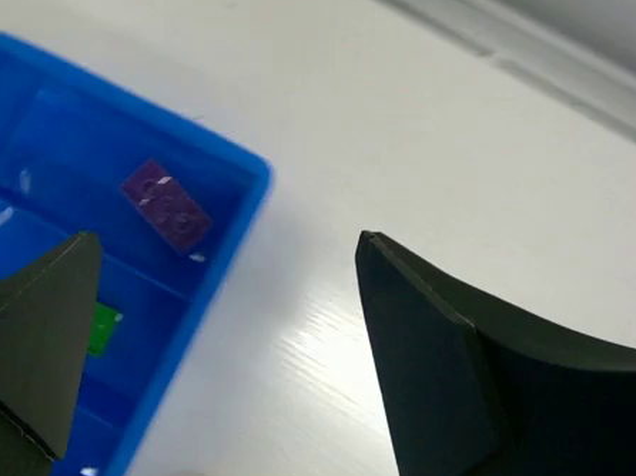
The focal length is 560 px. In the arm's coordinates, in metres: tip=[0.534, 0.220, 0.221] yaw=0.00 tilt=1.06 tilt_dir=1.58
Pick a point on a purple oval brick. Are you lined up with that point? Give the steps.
Purple oval brick: pixel (156, 193)
Spot straight below the gripper: (242, 264)
Gap right in the picture ≈ -0.057 m
Gap up in the picture ≈ 0.047 m
Picture right, in the arm's axes = (cos(yaw), sin(yaw)) = (cos(0.00), sin(0.00)) = (1.000, 0.000)
Picture up, in the arm's axes = (-sin(yaw), cos(yaw)) = (0.000, 1.000)
Move = gap right · picture right + gap up · picture up = -0.057 · (1.000, 0.000) + 0.047 · (0.000, 1.000) = (-0.057, 0.047) m
Goal = tip + move = (0.534, 0.220) + (-0.057, 0.047) = (0.477, 0.267) m
Length of the move = √((-0.057)² + 0.047²) = 0.074 m
Lined up (within 0.02 m)? 0.074 ≥ 0.02, so no
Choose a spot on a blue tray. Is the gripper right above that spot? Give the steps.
Blue tray: pixel (24, 153)
Spot straight below the gripper: (242, 264)
Gap right in the picture ≈ -0.157 m
Gap up in the picture ≈ 0.081 m
Picture right, in the arm's axes = (cos(yaw), sin(yaw)) = (cos(0.00), sin(0.00)) = (1.000, 0.000)
Picture up, in the arm's axes = (-sin(yaw), cos(yaw)) = (0.000, 1.000)
Move = gap right · picture right + gap up · picture up = -0.157 · (1.000, 0.000) + 0.081 · (0.000, 1.000) = (-0.157, 0.081) m
Goal = tip + move = (0.534, 0.220) + (-0.157, 0.081) = (0.377, 0.301) m
Length of the move = √((-0.157)² + 0.081²) = 0.177 m
Lined up (within 0.02 m)? 0.177 ≥ 0.02, so no
